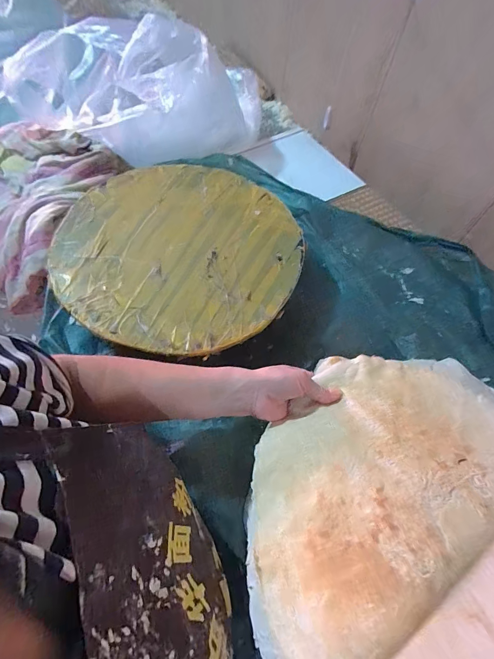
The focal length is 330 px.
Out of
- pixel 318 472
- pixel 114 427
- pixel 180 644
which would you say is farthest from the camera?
pixel 318 472

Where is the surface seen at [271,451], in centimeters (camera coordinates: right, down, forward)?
(2.7, 13.7, 36.6)

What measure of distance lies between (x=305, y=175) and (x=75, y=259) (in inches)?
25.08

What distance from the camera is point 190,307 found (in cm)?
49.9

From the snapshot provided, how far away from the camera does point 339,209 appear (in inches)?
30.37

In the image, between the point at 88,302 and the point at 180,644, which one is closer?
the point at 180,644

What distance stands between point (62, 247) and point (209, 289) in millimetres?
257

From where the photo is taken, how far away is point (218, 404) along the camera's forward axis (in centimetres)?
37.9

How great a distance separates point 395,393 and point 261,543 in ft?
0.742

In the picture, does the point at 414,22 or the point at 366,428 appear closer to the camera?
the point at 366,428

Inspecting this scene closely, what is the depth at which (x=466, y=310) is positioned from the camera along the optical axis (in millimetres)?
639

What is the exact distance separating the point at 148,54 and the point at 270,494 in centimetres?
91.6

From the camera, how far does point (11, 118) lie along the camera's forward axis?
0.923 meters

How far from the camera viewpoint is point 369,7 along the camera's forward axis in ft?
2.305

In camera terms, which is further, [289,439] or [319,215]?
[319,215]

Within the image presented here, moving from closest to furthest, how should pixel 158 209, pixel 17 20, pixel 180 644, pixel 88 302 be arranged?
1. pixel 180 644
2. pixel 88 302
3. pixel 158 209
4. pixel 17 20

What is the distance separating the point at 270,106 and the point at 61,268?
38.42 inches

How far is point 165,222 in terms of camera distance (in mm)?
578

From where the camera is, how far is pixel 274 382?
0.377 m

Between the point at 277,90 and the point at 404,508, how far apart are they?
4.168 feet

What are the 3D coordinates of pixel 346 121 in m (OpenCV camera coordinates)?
(0.278, -0.580, 0.908)

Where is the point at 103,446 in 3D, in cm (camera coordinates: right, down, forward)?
(-11.5, 9.4, 26.0)

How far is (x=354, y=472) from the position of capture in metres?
0.329
